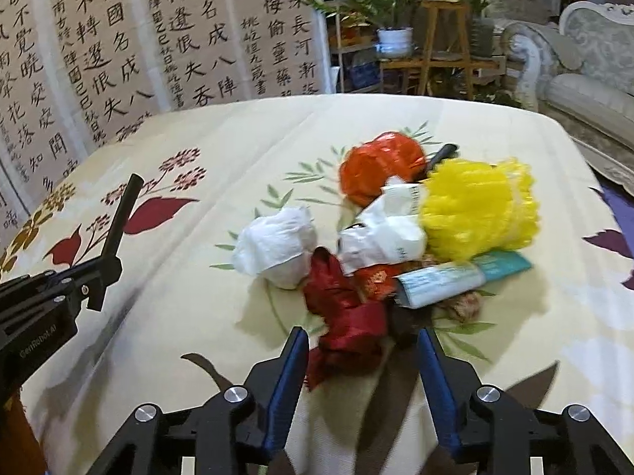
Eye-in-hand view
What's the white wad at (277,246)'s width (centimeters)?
4.1 centimeters
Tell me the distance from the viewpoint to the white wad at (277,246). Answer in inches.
6.1 inches
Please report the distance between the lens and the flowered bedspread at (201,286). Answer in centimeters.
18.0 centimeters
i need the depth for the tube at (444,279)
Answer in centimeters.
13.9 centimeters
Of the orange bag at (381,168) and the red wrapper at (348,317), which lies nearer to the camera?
the red wrapper
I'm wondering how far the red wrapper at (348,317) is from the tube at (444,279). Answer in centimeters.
4.7 centimeters
